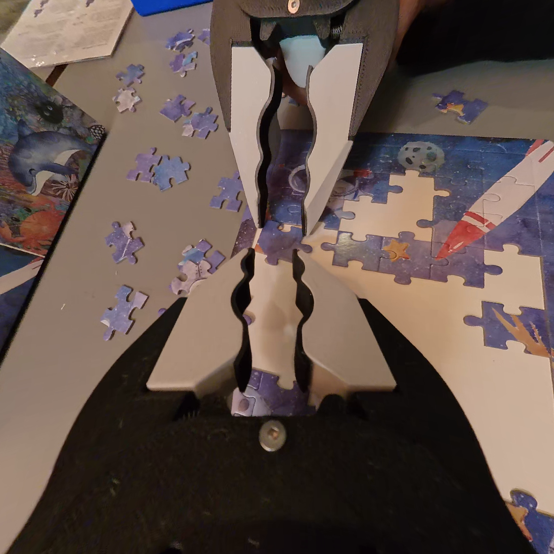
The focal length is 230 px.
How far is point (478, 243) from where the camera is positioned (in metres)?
0.16

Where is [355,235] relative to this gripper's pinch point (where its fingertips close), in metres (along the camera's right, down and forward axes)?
(0.058, -0.017, 0.019)

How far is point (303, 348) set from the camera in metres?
0.07

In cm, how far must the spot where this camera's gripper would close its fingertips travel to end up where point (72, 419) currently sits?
18.0

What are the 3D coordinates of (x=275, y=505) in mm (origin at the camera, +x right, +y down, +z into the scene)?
(0, 40, 41)

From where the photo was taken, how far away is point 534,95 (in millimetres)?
186

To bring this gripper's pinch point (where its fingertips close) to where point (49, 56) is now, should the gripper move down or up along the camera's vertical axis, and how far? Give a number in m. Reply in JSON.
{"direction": "up", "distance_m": 0.290}

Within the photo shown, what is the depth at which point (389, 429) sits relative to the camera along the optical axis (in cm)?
5.5

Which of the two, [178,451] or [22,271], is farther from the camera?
[22,271]

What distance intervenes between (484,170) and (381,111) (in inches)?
3.78

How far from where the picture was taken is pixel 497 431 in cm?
12.3

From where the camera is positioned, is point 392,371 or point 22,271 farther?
point 22,271

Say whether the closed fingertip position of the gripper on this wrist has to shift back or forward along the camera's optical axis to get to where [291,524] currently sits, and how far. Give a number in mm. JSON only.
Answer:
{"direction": "back", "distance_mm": 114}

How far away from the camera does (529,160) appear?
169 mm

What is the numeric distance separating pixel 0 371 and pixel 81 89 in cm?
32.3

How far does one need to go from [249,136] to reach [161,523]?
166 millimetres

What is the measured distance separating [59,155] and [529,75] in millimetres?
416

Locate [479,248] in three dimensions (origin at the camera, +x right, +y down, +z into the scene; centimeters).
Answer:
(13.5, -1.9, 15.5)

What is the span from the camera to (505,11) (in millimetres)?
169

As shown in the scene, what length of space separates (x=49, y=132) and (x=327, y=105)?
252 mm

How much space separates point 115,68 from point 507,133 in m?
0.42

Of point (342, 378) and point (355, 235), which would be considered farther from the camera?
point (355, 235)

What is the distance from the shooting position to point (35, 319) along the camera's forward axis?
190 millimetres

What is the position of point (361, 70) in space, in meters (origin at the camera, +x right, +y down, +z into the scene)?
(0.042, -0.102, 0.115)

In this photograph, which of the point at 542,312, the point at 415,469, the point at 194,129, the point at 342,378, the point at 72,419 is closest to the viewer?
the point at 415,469

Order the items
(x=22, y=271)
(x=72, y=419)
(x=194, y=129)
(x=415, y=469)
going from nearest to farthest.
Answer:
(x=415, y=469), (x=72, y=419), (x=22, y=271), (x=194, y=129)

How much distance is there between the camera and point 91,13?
343 mm
